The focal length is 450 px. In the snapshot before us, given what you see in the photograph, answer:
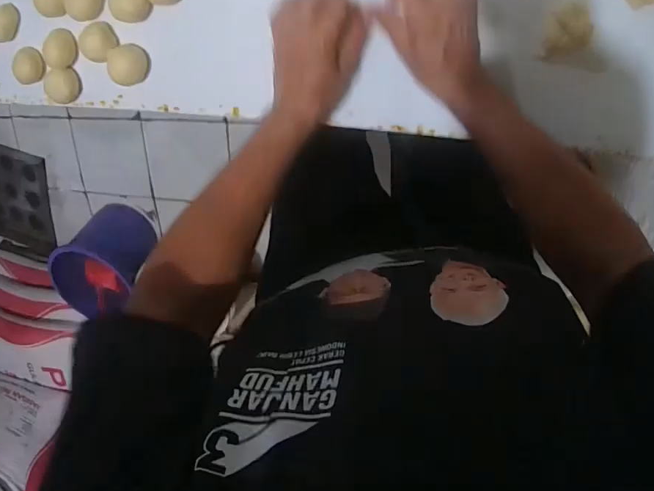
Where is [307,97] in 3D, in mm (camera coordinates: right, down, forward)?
(-20, -140, 413)

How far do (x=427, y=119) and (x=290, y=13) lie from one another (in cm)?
19.7

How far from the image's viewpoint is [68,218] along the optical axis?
1641mm

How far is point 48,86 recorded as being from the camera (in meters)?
0.459

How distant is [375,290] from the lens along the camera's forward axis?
0.343 metres

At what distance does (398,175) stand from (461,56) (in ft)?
2.147

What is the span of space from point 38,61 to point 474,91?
1.722 ft

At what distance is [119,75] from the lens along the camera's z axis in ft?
1.451

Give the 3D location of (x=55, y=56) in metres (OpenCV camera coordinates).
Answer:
(-0.338, -0.210, 0.440)

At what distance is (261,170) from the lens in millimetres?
409

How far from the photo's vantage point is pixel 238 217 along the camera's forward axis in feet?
1.302

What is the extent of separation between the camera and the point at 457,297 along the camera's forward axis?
12.38 inches

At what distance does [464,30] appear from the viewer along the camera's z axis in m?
0.381

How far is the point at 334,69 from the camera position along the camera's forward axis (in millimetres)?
409

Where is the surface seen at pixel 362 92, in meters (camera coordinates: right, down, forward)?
(0.038, -0.166, 0.471)
